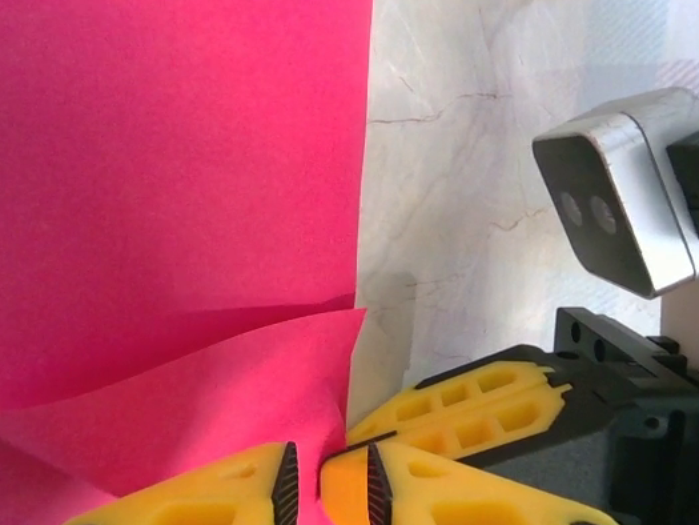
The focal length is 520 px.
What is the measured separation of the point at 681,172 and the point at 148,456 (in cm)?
12.1

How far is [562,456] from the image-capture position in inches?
4.32

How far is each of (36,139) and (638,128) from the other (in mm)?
112

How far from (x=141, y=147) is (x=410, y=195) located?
8.3 centimetres

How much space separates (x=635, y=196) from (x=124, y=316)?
0.107 m

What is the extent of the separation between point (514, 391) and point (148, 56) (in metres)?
0.113

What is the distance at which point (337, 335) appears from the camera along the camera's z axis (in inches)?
5.23

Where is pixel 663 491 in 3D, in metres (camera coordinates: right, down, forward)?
(0.071, 0.051, 0.119)

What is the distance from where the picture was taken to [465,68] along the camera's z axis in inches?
6.48

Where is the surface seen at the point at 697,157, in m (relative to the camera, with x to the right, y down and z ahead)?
(0.068, -0.021, 0.105)

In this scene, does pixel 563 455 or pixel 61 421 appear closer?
pixel 61 421

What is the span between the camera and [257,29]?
0.102m

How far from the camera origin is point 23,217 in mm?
76

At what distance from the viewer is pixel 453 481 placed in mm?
74

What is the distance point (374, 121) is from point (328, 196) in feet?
0.082

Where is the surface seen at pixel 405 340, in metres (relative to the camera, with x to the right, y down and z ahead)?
(0.017, 0.024, 0.163)

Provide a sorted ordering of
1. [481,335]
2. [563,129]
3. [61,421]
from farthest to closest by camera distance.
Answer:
[481,335] > [563,129] > [61,421]

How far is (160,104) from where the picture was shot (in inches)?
3.53

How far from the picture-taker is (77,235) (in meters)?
0.082

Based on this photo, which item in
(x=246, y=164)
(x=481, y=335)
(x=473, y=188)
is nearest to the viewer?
(x=246, y=164)

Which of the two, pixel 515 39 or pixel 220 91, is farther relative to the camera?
pixel 515 39

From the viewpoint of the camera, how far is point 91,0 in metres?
0.078

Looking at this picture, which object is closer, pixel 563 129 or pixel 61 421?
pixel 61 421
